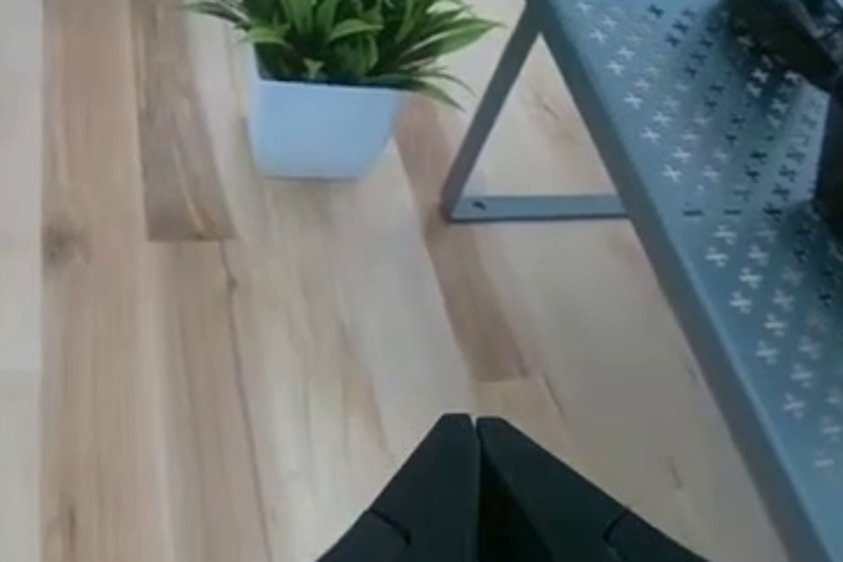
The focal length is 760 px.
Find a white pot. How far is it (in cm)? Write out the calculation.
Position in the image: (316, 124)
Edges: (249, 112), (386, 145)
Size in pixels = sqrt((386 - 249)**2 + (145 - 112)**2) = 141 px
Real size ~ 6.6 cm
Depth = focal length * real size / size in pixels = 760 * 6.6 / 141 = 35.6 cm
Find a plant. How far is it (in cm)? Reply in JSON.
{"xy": [347, 38], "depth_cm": 30.1}
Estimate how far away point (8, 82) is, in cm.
37.1
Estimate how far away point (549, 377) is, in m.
0.351
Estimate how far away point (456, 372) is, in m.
0.340
